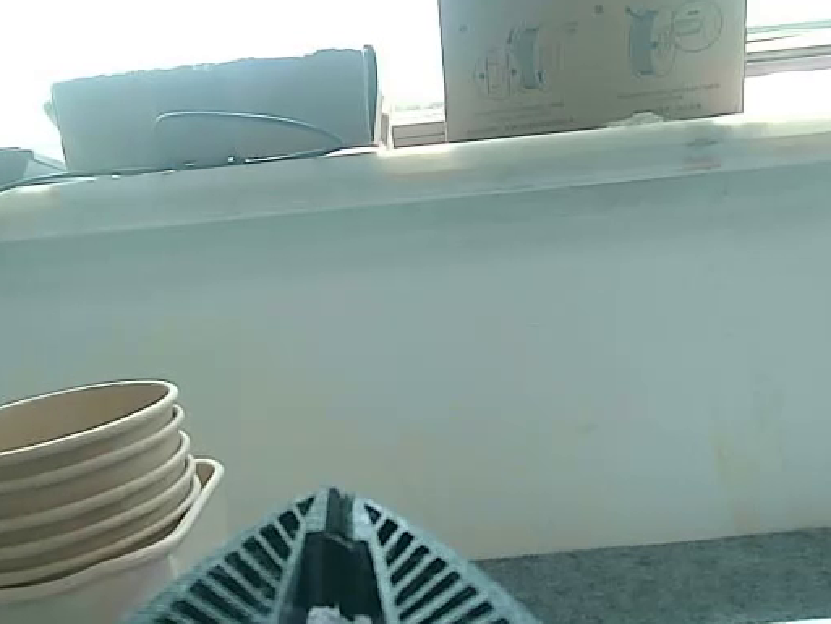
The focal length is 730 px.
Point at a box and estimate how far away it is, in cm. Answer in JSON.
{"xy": [590, 52], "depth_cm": 46.6}
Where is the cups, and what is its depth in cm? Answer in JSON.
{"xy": [47, 465], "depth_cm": 18.1}
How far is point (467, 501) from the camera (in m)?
0.50
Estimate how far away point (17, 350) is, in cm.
48.2
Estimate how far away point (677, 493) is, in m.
0.50
